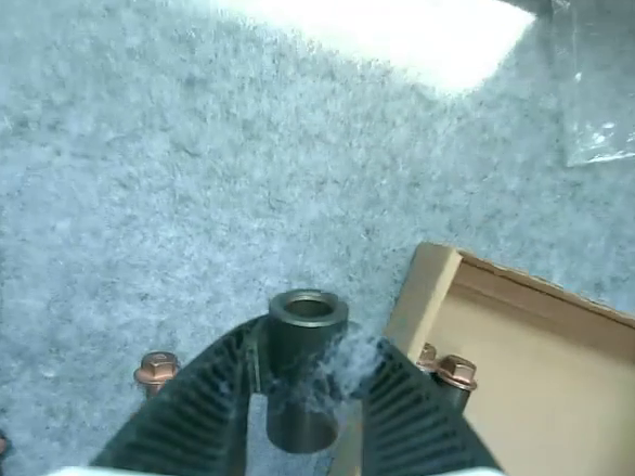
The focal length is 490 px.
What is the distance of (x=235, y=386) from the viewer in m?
0.101

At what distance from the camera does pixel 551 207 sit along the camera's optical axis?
22.6cm

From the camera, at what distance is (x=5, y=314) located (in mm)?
223

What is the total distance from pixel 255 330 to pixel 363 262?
0.115m

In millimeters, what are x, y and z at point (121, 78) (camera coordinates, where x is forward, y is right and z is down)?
(219, -86, -70)

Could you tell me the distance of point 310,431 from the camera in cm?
11.0

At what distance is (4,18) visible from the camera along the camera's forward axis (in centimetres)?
21.7

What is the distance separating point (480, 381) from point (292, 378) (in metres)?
0.150

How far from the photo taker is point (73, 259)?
0.223 m

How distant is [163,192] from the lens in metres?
0.222

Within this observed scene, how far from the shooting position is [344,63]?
22.1cm

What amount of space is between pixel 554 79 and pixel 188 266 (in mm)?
188

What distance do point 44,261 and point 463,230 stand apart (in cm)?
19.0

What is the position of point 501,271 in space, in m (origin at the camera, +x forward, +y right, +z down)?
(0.191, 0.073, 0.013)

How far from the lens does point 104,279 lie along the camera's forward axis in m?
0.224

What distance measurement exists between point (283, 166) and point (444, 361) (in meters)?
0.114

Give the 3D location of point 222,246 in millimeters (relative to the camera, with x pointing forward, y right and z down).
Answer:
(224, -43, 4)

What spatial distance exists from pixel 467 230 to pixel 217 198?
116 millimetres
